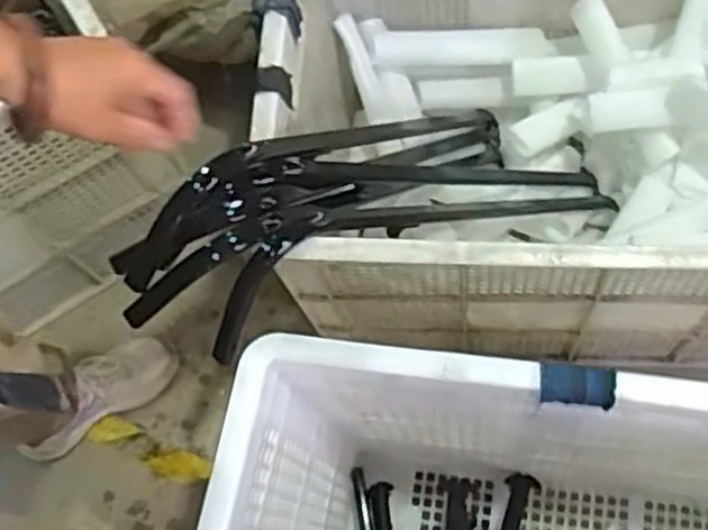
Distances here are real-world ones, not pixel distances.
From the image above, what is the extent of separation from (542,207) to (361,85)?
370 millimetres

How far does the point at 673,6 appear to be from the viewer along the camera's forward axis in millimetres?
1295

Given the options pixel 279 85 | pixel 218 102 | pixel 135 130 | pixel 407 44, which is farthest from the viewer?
pixel 218 102

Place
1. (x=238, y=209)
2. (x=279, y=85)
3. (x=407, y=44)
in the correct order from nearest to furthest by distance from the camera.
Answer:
(x=238, y=209), (x=279, y=85), (x=407, y=44)

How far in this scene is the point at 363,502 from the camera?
1.18 metres

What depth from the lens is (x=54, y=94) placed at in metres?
0.53

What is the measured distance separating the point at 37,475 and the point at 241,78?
0.74 metres

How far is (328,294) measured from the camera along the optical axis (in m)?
1.06

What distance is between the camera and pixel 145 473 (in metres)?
1.34

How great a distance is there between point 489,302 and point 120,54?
0.62m

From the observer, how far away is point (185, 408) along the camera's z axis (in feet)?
4.52

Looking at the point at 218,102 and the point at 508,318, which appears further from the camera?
the point at 218,102

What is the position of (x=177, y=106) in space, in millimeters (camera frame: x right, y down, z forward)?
(-124, -113, 596)

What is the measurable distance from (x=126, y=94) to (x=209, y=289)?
34.68 inches

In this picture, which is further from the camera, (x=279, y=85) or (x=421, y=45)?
(x=421, y=45)

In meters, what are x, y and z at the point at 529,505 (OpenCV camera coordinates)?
(0.252, 0.344, 1.144)

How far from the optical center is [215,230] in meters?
0.87

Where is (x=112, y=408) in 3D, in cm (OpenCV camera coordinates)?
(-37.4, 22.5, 134.0)

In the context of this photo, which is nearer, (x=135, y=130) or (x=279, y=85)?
(x=135, y=130)

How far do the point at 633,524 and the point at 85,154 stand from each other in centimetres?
93.3

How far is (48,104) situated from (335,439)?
0.62 m

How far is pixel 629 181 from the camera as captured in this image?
4.324ft

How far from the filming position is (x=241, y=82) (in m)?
1.49
